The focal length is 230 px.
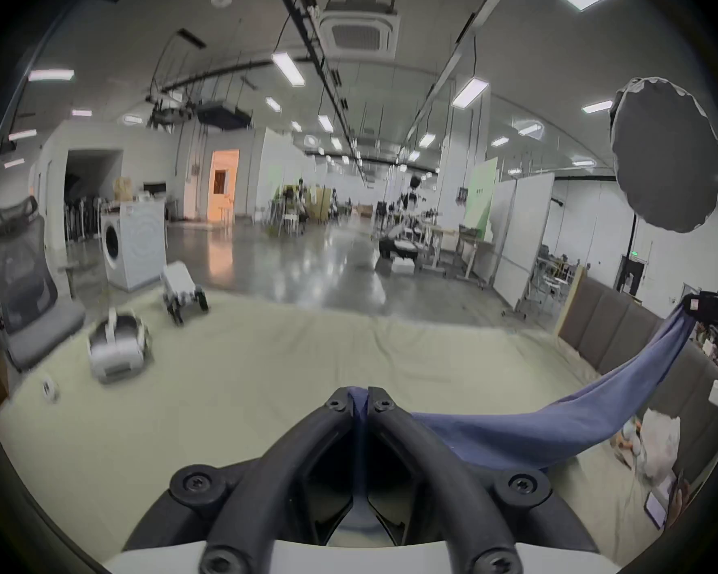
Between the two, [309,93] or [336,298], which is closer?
[336,298]

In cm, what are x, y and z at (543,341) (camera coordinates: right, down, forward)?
(85.9, 25.0, 82.8)

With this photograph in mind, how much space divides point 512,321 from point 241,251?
3906 mm

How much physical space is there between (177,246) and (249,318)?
3.836 metres

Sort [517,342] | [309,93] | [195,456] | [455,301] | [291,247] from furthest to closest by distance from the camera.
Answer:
[309,93], [291,247], [455,301], [517,342], [195,456]

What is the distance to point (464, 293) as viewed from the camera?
9.544 ft

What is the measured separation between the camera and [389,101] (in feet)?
18.732

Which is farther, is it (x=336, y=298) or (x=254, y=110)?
(x=254, y=110)

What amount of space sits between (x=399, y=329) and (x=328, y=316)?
265 mm

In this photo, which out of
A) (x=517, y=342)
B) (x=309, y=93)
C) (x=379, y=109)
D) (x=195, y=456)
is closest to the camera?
(x=195, y=456)

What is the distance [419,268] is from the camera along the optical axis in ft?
12.468

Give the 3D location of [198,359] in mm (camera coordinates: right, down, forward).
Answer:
(-419, 188, 487)

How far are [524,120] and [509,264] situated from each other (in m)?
5.861

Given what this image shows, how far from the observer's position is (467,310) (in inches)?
92.64

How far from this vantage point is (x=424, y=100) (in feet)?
17.036

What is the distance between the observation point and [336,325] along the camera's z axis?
0.777 metres

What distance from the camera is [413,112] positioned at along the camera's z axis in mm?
5887

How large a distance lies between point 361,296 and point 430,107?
21.139 feet

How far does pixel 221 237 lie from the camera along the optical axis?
13.760ft

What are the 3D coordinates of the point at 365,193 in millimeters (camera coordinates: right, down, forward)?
(190, -2884, 6721)

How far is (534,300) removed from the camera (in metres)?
3.145

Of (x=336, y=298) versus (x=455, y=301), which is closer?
(x=336, y=298)

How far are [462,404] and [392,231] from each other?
3685mm
